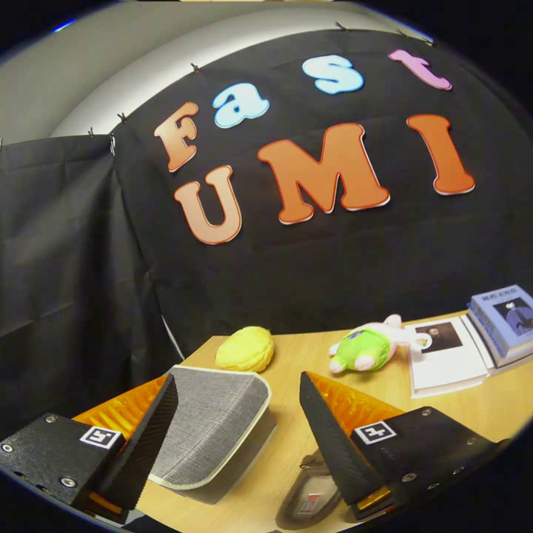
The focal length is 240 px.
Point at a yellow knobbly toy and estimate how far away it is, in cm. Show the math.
Position in the image: (246, 350)
Endpoints: (219, 347), (273, 349)
Apparent span = sqrt((273 - 219)^2 + (349 - 347)^2) = 54 px
True span ≈ 14.5 cm
Distance from the camera = focal length * true span / apparent span = 240 * 14.5 / 54 = 64.4 cm
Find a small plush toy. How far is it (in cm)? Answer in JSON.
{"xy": [364, 350], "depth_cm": 42.1}
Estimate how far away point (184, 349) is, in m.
1.259
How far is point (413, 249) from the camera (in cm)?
59.9
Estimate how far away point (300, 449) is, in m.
0.308
